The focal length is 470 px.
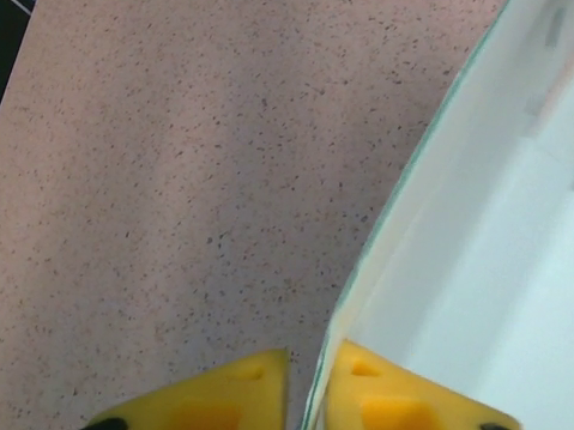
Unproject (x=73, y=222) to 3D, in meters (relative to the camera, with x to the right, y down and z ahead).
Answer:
(-0.167, 0.005, 0.367)

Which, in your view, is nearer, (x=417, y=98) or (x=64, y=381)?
(x=417, y=98)

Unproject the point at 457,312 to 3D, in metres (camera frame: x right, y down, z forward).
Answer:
(0.083, 0.047, 0.226)

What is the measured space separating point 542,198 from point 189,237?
8.57 inches

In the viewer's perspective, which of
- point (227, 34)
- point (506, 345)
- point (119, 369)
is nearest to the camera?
point (506, 345)

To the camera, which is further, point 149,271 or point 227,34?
point 227,34

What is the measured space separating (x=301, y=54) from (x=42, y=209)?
0.798ft

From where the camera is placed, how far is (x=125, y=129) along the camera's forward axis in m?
0.382

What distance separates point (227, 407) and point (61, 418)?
297mm

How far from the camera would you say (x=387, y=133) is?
299 mm

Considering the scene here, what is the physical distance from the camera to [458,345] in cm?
22.3

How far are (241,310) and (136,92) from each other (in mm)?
215

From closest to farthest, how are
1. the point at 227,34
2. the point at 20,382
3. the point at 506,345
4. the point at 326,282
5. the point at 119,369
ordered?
the point at 506,345 → the point at 326,282 → the point at 119,369 → the point at 20,382 → the point at 227,34

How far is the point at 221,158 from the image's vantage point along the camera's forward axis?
0.338 metres

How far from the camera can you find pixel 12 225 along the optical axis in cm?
38.9

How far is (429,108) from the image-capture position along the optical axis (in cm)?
29.5

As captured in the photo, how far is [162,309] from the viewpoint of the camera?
313 millimetres

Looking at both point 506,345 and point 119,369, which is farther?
point 119,369

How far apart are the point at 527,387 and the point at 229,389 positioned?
19.3 centimetres

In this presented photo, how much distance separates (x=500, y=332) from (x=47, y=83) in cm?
43.4

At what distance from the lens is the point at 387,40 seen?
0.324m

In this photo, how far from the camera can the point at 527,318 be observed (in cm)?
22.2

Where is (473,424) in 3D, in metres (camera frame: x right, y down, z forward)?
(0.025, 0.028, 0.063)
